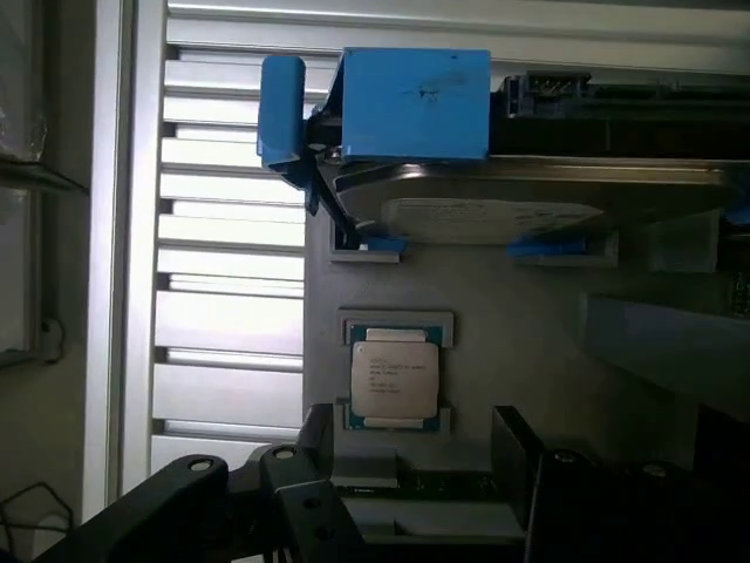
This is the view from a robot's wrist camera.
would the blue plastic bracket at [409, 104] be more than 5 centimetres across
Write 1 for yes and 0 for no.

0

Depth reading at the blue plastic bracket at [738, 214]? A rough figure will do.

The z-distance from the camera to the blue plastic bracket at [738, 214] is 11 centimetres.

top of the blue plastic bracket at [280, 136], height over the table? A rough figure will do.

Measured up from the table, the highest point of the blue plastic bracket at [280, 136] is at 16 centimetres.

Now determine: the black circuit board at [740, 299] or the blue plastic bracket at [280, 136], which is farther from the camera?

In this photo, of the black circuit board at [740, 299] and the blue plastic bracket at [280, 136], the more distant one is the black circuit board.

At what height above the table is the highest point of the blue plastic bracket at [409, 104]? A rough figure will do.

Measured up from the table, the highest point of the blue plastic bracket at [409, 104] is at 16 centimetres.

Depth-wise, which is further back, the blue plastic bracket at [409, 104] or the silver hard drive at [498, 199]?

Between the silver hard drive at [498, 199] and the blue plastic bracket at [409, 104], the one that lies farther from the camera is the silver hard drive.

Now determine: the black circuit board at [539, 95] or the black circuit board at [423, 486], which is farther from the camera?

Between the black circuit board at [539, 95] and the black circuit board at [423, 486], the greater distance from the camera belongs to the black circuit board at [423, 486].

